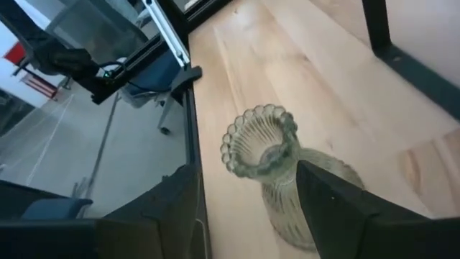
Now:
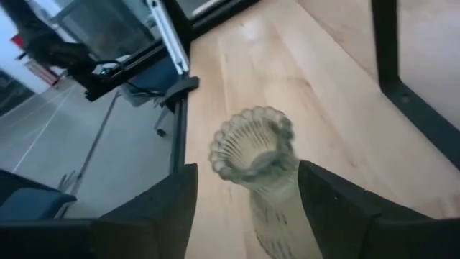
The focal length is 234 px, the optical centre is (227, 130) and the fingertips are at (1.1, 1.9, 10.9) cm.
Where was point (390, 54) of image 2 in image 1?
[380, 19]
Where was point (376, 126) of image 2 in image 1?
[374, 88]
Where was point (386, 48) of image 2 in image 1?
[375, 14]
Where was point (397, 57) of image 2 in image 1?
[387, 23]
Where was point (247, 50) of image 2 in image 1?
[244, 34]
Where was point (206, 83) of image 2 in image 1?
[209, 71]
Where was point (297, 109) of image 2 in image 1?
[298, 84]
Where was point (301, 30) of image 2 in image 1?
[294, 9]
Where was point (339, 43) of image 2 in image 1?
[331, 17]
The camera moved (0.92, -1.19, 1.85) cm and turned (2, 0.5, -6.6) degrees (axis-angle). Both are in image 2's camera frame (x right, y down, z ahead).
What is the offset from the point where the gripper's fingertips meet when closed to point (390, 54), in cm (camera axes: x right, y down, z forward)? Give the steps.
In image 1: (380, 19)
Lens distortion: small
Without the rotation = (380, 19) rotated by (-2, -0.5, 6.6) degrees = (386, 47)
Disparity in y = 47 - 54 = -7 px, too small to triangulate
Depth ~ 16.5 cm
Right of the camera ~ 11.7 cm
Down from the camera ~ -5.5 cm
Offset = (right, down, depth) - fingertips = (11.7, -5.5, 16.5) - (1.1, 1.9, 10.9) = (10.6, -7.4, 5.6) cm
Would closing now pinch that exact spot? no
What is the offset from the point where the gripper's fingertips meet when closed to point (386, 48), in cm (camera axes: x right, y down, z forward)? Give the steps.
In image 1: (375, 14)
Lens distortion: small
Without the rotation = (375, 14) rotated by (-2, -0.5, 6.6) degrees = (382, 42)
Disparity in y = 42 - 48 = -6 px, too small to triangulate
Depth ~ 16.3 cm
Right of the camera ~ 11.3 cm
Down from the camera ~ -5.8 cm
Offset = (right, down, depth) - fingertips = (11.3, -5.8, 16.3) - (1.1, 1.9, 10.9) = (10.2, -7.7, 5.4) cm
Would closing now pinch that exact spot? no
